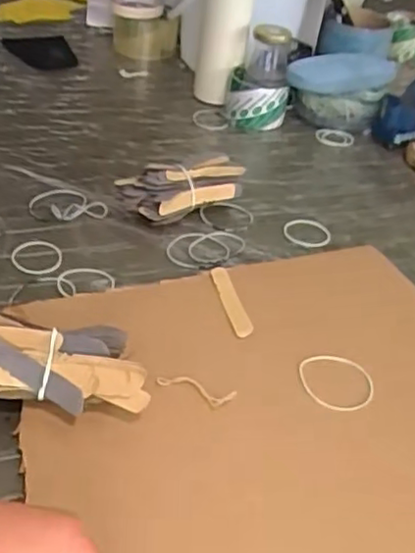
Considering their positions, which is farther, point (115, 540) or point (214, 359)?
point (214, 359)

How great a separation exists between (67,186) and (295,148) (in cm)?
31.5

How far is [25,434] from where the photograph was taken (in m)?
0.434

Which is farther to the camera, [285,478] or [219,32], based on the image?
[219,32]

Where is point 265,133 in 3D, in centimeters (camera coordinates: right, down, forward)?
(7.6, -18.9, 84.2)

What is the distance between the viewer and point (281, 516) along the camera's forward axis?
1.340 feet

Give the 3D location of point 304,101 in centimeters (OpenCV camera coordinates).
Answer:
(13.3, -24.0, 87.2)

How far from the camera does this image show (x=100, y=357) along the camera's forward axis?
1.450 ft

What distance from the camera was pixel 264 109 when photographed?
0.823 m

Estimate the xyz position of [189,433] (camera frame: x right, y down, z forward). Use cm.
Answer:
(-1.2, 10.8, 45.1)

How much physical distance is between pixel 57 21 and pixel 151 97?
1.049 feet

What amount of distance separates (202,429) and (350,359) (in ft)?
0.463

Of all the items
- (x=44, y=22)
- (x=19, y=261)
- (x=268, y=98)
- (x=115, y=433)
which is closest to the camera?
(x=115, y=433)

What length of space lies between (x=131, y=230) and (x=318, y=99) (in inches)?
14.30

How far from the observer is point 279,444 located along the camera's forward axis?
448mm

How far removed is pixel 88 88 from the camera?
883 millimetres

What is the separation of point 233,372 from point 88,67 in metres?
0.620

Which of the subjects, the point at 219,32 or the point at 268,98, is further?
the point at 219,32

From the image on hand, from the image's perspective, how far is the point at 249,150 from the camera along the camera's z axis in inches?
31.73

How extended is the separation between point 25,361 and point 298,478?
0.198 m

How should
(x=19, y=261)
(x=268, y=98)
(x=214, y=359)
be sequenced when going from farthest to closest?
(x=268, y=98), (x=19, y=261), (x=214, y=359)

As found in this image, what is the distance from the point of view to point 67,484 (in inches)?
16.32

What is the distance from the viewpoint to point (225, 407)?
1.532 ft
